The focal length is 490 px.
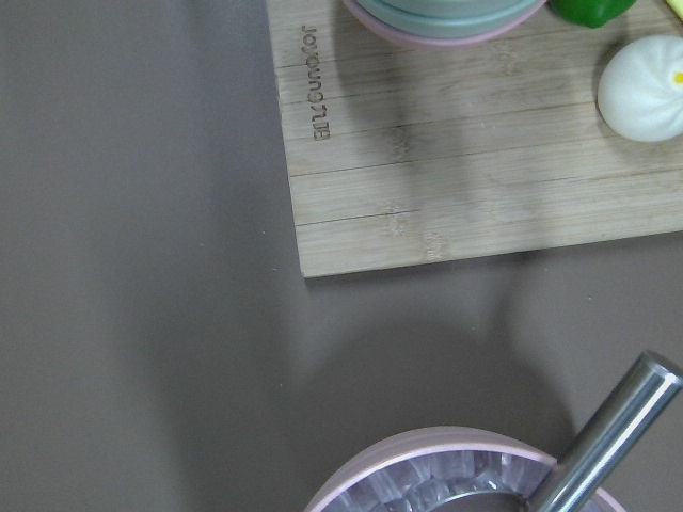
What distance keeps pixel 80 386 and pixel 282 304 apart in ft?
0.483

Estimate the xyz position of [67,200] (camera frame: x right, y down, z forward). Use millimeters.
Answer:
(-183, -36, 327)

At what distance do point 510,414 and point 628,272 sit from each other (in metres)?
0.121

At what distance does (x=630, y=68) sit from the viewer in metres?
0.277

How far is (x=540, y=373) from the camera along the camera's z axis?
326 millimetres

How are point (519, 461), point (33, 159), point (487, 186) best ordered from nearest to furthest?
point (519, 461) < point (487, 186) < point (33, 159)

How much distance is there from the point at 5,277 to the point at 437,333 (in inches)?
11.44

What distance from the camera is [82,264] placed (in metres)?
0.329

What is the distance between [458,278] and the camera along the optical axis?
32.4cm

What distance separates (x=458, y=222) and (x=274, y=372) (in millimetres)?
155

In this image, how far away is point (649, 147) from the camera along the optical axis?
11.99 inches

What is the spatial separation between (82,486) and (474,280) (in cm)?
29.8

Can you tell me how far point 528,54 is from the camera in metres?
0.303

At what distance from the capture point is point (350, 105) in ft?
1.000

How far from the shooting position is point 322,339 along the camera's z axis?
32.7cm

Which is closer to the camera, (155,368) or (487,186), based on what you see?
(487,186)

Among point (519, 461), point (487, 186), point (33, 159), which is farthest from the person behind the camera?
point (33, 159)

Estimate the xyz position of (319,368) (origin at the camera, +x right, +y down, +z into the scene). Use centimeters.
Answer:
(-1.5, 7.6, 32.8)

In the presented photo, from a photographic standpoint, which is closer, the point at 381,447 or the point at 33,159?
the point at 381,447

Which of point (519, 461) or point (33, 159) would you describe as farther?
point (33, 159)

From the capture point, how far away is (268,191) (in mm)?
324

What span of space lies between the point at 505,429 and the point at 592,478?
0.117 m

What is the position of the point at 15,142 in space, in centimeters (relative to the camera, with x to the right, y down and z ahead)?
(-21.7, -7.4, 32.6)
